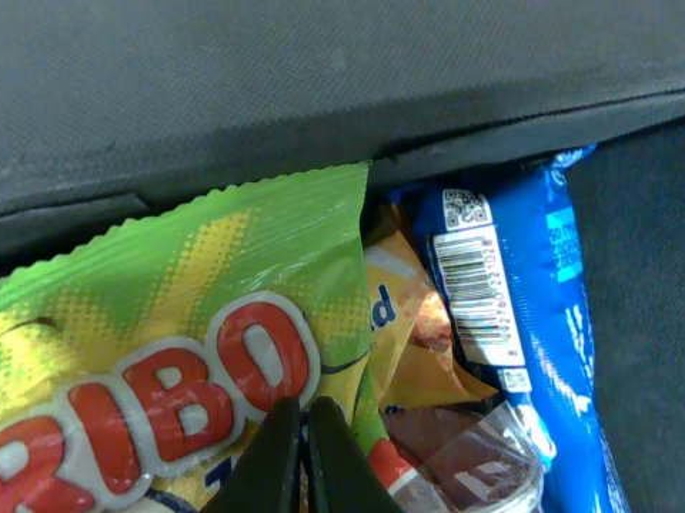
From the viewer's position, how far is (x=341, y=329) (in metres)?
0.10

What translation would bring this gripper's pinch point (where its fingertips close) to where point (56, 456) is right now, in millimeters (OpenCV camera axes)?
(-39, 0, -21)

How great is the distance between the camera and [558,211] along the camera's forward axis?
0.13 meters

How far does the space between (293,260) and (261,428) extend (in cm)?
3.4

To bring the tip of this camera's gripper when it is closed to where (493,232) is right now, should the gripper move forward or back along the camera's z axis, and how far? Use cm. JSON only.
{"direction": "forward", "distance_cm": 3.3}

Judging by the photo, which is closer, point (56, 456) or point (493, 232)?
point (56, 456)

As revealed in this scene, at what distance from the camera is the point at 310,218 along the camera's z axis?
95 millimetres

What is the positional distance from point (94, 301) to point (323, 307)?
1.75 inches

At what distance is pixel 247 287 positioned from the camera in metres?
0.09

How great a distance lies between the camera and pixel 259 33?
0.07m

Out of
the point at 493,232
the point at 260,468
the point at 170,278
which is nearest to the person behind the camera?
the point at 260,468

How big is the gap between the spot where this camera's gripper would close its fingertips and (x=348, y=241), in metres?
0.04

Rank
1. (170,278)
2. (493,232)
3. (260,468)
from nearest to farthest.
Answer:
(260,468) < (170,278) < (493,232)

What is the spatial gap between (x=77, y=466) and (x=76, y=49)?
6.9cm

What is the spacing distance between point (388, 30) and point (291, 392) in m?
0.07

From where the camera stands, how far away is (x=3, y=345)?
0.08 m

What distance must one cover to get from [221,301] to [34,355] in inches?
1.37

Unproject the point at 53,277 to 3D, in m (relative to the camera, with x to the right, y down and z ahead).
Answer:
(-0.052, 0.004, 0.079)

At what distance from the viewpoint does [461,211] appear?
0.420 ft

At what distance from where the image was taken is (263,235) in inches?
3.63

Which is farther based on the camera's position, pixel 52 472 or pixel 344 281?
pixel 344 281

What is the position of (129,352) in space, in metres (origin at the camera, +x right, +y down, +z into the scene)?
(-0.041, 0.018, 0.085)

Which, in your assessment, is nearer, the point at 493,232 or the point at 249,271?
the point at 249,271

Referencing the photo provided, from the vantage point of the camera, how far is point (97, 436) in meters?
0.08

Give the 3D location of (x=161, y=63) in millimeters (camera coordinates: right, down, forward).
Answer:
(-28, -30, 70)
